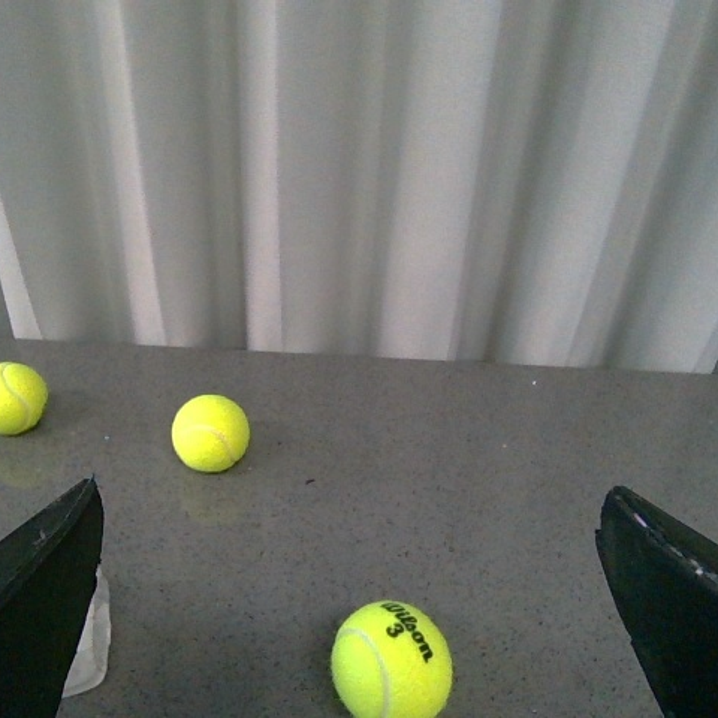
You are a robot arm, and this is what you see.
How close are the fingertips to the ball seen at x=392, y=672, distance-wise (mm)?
approximately 259 mm

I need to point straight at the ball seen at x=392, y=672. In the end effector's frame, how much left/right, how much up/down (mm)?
45 mm right, 228 mm down

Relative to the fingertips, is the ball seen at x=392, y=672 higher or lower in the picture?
lower

